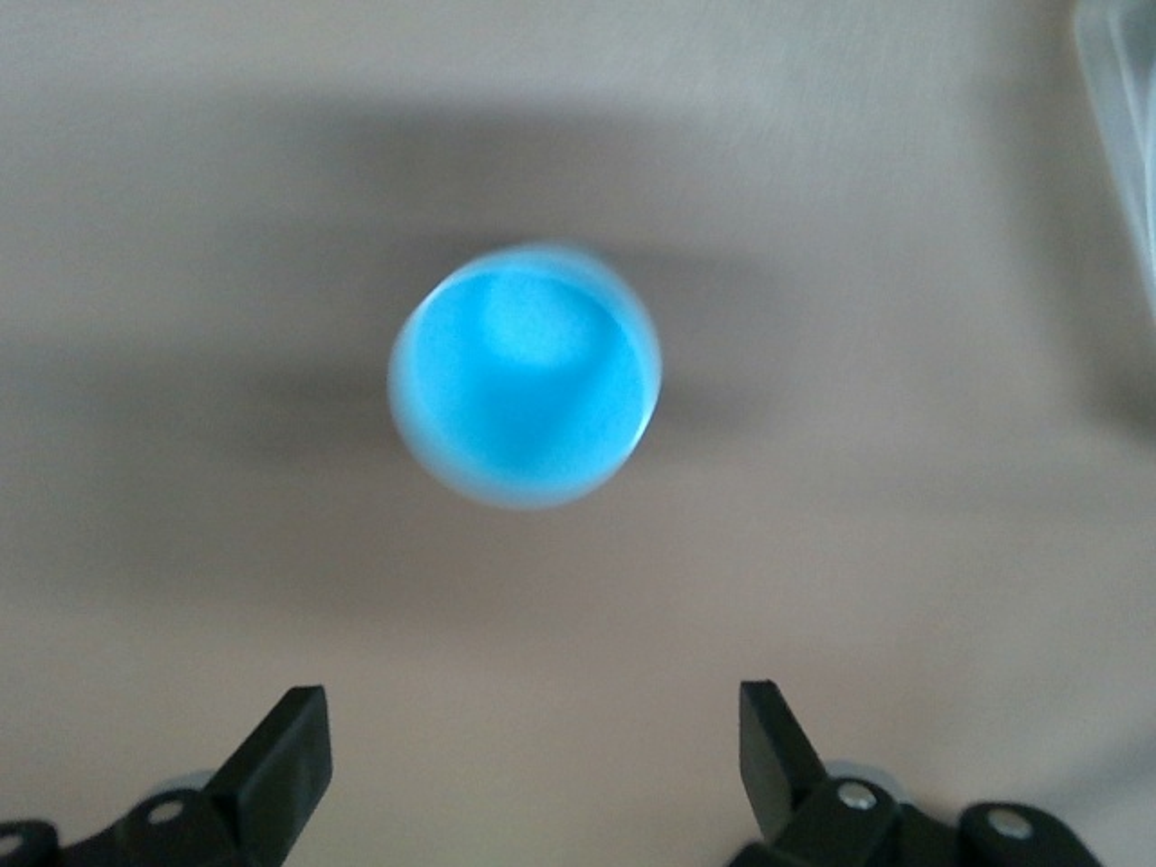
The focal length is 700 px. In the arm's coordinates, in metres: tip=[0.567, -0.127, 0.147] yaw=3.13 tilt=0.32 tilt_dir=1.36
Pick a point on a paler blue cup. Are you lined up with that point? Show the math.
Paler blue cup: pixel (528, 362)
Going straight down, the gripper lands at: (576, 425)
Offset right in the picture ≈ -0.018 m
Offset up in the picture ≈ 0.032 m
Picture right, in the arm's axes = (cos(yaw), sin(yaw)) = (cos(3.13), sin(3.13)) = (-1.000, 0.012)
Picture up, in the arm's axes = (-sin(yaw), cos(yaw)) = (-0.012, -1.000)
Move = offset right · picture right + offset up · picture up = -0.018 · (-1.000, 0.012) + 0.032 · (-0.012, -1.000) = (0.018, -0.032) m
New position = tip + move = (0.567, -0.127) + (0.018, -0.032) = (0.585, -0.159) m
Distance to move = √(0.018² + (-0.032)²) = 0.037 m
Lined up (within 0.02 m)? 0.037 ≥ 0.02, so no
